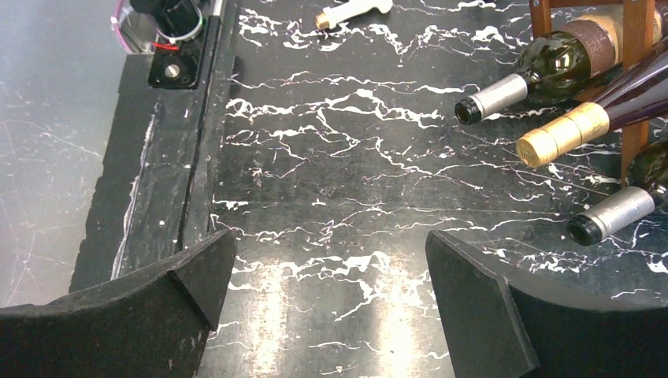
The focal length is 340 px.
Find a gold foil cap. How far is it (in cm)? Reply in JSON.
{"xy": [583, 124], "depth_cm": 26.3}
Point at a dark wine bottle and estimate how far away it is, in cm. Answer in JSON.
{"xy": [571, 55], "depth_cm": 33.3}
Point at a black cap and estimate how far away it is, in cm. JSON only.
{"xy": [585, 232], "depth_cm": 30.0}
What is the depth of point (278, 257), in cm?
39.7
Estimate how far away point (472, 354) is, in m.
0.100
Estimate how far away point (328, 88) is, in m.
0.458
